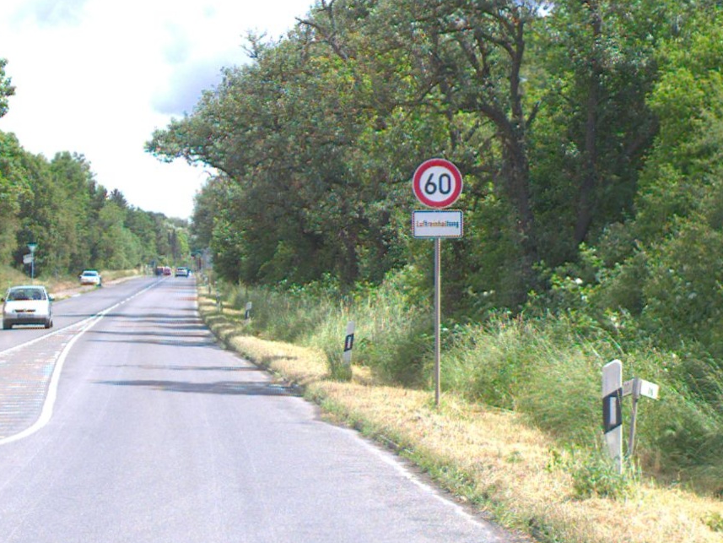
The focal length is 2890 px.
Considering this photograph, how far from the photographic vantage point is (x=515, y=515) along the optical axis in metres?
19.7

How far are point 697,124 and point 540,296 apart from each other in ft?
25.5

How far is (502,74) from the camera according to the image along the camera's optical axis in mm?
46458

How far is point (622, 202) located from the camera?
45.5 meters

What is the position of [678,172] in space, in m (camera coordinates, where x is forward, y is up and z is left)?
(38.31, 1.29, -4.18)

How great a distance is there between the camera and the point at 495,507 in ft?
67.8

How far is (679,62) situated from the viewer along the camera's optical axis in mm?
44960

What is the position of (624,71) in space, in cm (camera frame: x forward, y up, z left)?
(4552, 310, -412)

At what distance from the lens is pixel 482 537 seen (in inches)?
717

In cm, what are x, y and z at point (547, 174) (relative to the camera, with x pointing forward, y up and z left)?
(4555, 151, -293)

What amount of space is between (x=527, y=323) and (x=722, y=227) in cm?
1285

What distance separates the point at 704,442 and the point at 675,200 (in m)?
14.2

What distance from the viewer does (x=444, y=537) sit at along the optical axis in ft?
59.6

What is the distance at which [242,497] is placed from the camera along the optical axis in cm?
2119

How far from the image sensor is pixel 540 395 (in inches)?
1378

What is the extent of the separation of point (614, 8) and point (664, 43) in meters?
1.73
